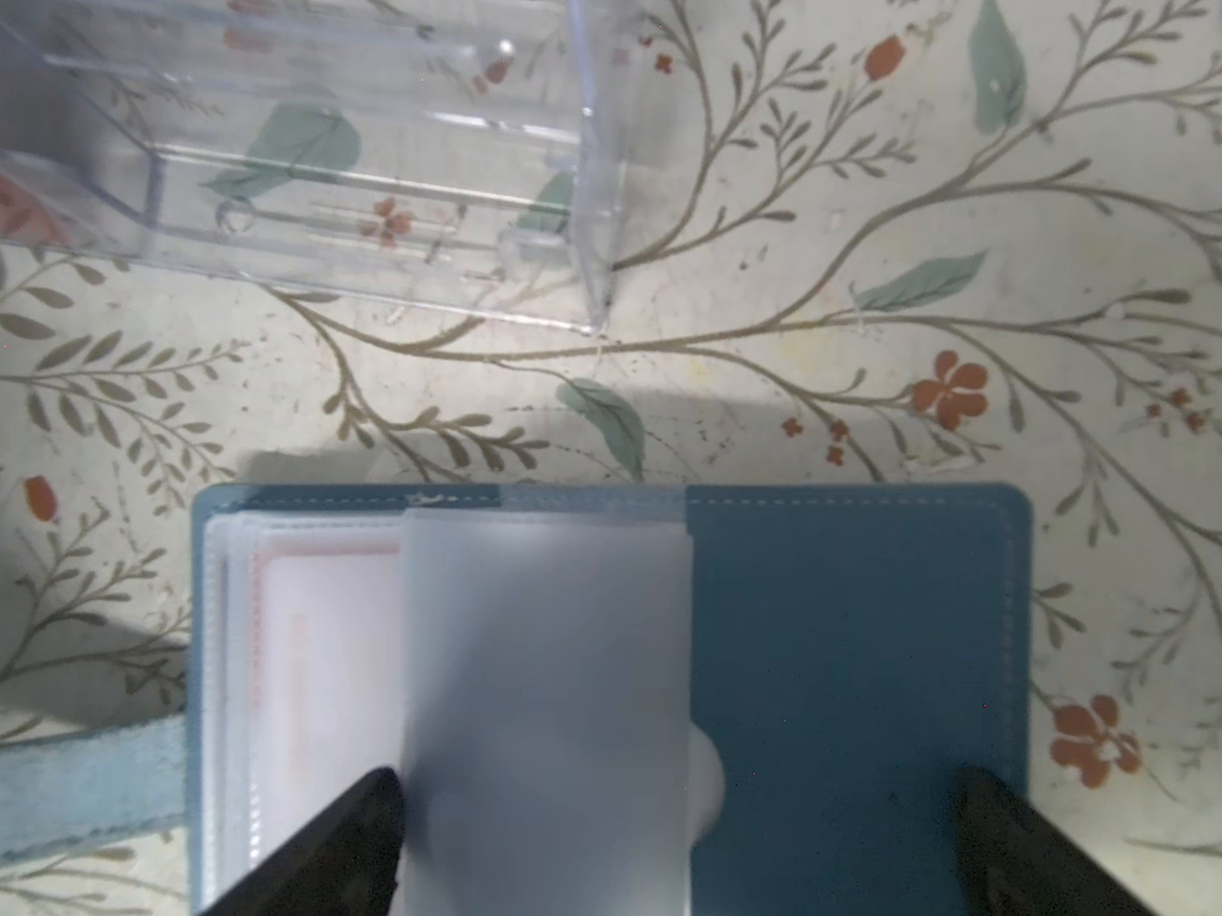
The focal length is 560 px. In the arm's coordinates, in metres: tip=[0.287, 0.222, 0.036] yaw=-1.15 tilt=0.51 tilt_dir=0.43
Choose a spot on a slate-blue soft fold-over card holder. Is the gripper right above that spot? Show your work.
Slate-blue soft fold-over card holder: at (861, 592)
Where the gripper would land: (678, 802)
Gap right in the image ≈ 0.035 m
Gap up in the image ≈ 0.031 m
Image right, in the arm's axes = (cos(yaw), sin(yaw)) = (cos(-1.15), sin(-1.15)) = (0.408, -0.913)
Image up, in the arm's axes = (-sin(yaw), cos(yaw)) = (0.913, 0.408)
Move = gap right · image right + gap up · image up = 0.035 · (0.408, -0.913) + 0.031 · (0.913, 0.408) = (0.043, -0.019) m
New position = tip + move = (0.287, 0.222) + (0.043, -0.019) = (0.330, 0.203) m
Length of the move = √(0.043² + (-0.019)²) = 0.047 m
Lined up (within 0.02 m)? 0.047 ≥ 0.02, so no
